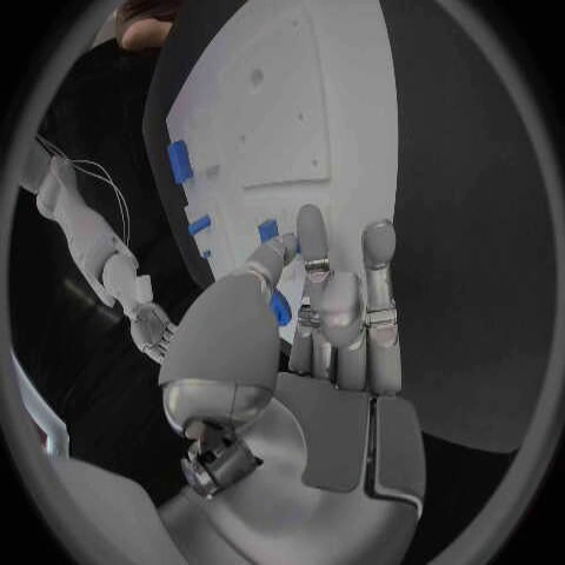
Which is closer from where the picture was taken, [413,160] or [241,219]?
[413,160]

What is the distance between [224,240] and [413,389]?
0.345 metres

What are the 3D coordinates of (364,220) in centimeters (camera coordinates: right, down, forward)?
(6.4, -4.1, 11.8)

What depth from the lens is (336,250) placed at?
148mm

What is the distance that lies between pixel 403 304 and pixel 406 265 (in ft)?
0.116

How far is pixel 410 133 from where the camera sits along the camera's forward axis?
7.0 cm

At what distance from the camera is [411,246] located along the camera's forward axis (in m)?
0.106

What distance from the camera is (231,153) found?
16.3 cm

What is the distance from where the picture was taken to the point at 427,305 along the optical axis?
0.115m

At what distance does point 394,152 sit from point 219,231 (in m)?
0.244

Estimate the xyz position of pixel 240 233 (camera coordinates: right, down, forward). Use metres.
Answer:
(-0.068, -0.057, 0.224)

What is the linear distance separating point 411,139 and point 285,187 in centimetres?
11.5

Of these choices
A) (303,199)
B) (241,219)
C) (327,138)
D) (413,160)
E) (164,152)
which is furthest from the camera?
(164,152)

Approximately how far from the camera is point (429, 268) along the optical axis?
103 mm

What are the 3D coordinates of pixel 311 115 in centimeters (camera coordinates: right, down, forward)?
(1.9, -10.2, 9.6)

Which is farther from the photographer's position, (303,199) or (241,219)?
(241,219)

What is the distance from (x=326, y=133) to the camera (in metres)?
0.099

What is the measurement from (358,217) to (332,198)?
0.084ft

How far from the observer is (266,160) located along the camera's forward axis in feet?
0.448

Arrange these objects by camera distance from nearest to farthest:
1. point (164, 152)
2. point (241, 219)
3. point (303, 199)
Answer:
point (303, 199)
point (241, 219)
point (164, 152)

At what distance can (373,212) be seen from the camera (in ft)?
0.364

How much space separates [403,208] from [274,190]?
12.1 centimetres

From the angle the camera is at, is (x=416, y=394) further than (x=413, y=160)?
Yes
